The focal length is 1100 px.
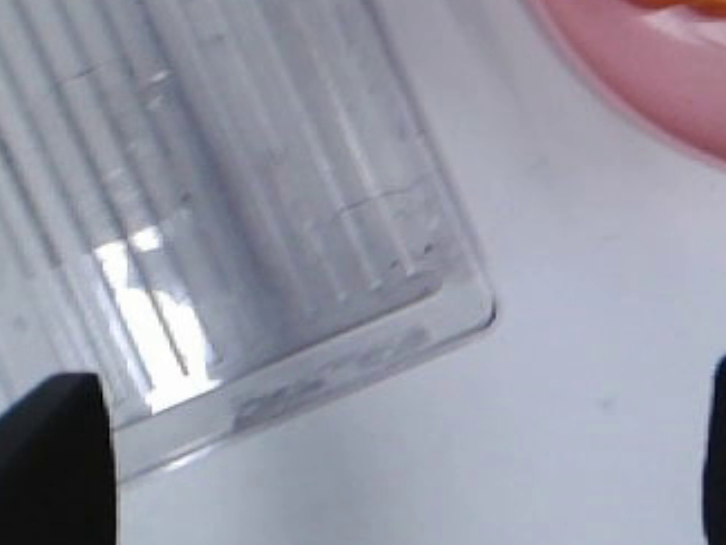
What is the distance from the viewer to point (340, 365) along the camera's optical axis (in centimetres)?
35.4

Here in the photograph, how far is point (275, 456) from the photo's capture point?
35.5 cm

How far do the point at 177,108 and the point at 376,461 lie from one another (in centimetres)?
12.8

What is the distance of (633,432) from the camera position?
36.6 centimetres

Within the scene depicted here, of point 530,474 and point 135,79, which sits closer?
point 135,79

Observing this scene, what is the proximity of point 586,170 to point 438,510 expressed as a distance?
4.67 inches

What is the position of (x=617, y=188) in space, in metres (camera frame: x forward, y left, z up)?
(0.358, -0.083, 0.027)

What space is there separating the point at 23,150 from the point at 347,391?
0.408 ft

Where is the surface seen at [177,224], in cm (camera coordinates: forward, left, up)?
(34.4, 5.7, 1.5)

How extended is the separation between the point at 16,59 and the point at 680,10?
20.9cm

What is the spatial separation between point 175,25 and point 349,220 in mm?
81

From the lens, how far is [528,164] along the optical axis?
1.161ft

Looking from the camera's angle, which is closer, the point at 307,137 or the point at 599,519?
the point at 307,137

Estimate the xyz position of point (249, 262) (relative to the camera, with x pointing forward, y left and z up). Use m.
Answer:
(0.348, 0.036, 0.003)

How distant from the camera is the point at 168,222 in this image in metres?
0.344

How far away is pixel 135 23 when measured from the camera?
336mm

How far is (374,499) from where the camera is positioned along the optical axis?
1.180 feet

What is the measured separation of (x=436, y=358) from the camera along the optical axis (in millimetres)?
357

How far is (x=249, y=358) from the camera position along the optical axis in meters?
0.351

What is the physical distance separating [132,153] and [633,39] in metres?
0.162

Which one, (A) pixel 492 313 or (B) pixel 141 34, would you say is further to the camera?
(A) pixel 492 313
